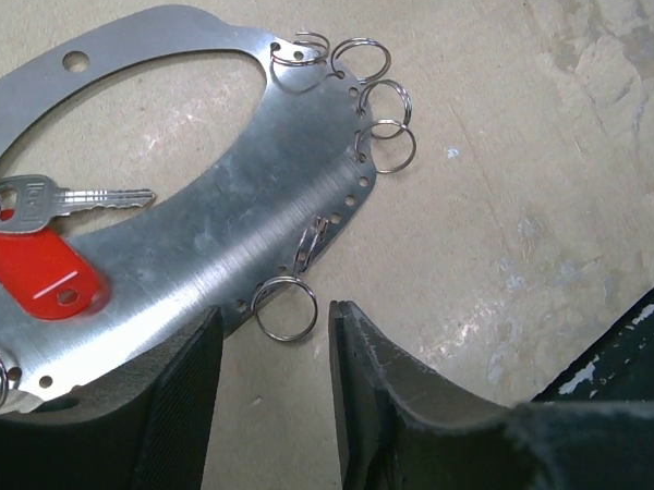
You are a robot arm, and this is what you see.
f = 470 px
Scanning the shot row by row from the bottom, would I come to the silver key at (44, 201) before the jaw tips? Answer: No.
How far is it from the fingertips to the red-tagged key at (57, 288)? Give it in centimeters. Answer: The red-tagged key at (57, 288) sits 7 centimetres from the gripper's fingertips.
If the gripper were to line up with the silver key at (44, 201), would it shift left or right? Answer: Compared with the jaws, the silver key at (44, 201) is off to the left.
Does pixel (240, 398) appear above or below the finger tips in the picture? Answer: In the picture, pixel (240, 398) is below the finger tips.
